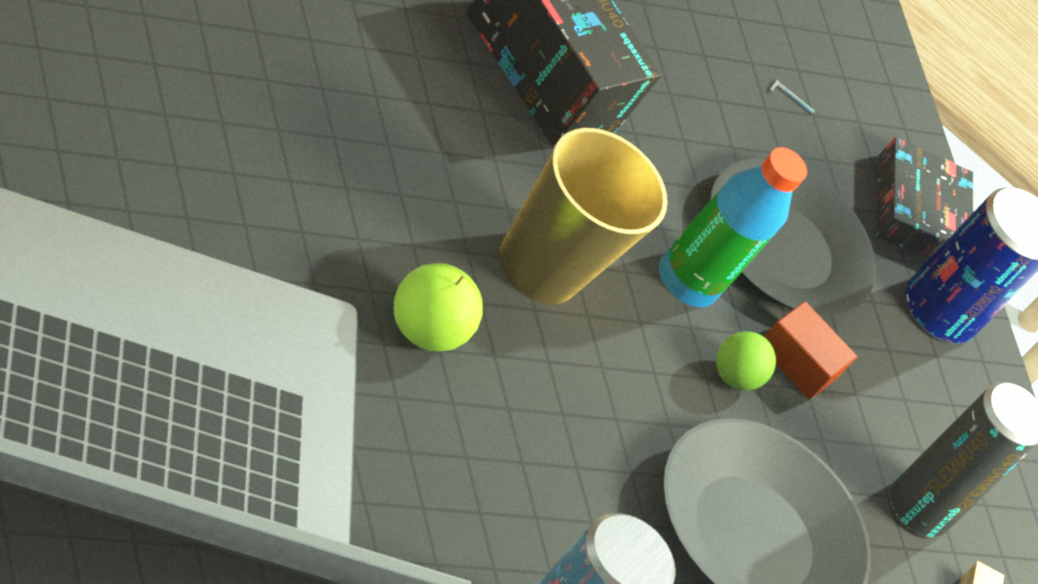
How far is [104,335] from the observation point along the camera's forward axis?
102.88 inches

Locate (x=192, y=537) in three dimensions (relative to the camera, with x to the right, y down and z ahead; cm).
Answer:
(-21.0, 15.8, 255.2)

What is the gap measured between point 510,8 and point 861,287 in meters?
0.341

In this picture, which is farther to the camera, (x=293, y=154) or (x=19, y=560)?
(x=293, y=154)

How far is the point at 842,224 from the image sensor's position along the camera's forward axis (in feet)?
9.973

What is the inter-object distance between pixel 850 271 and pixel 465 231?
0.333 meters

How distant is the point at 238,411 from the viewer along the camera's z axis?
8.631 feet

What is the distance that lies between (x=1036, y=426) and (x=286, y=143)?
57.0 cm

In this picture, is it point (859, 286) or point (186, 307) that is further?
point (859, 286)

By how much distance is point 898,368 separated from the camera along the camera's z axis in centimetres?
299.3

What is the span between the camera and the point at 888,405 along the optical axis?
2963mm

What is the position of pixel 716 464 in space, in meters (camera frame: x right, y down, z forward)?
(0.141, 0.123, 2.826)

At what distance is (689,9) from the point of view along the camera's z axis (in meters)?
3.121

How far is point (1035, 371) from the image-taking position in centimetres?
407.6

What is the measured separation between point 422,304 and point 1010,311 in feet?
6.316

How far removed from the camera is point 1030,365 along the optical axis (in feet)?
13.366

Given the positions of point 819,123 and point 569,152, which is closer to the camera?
point 569,152

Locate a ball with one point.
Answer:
(745, 361)

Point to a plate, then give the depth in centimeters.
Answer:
(812, 250), 301.8 centimeters
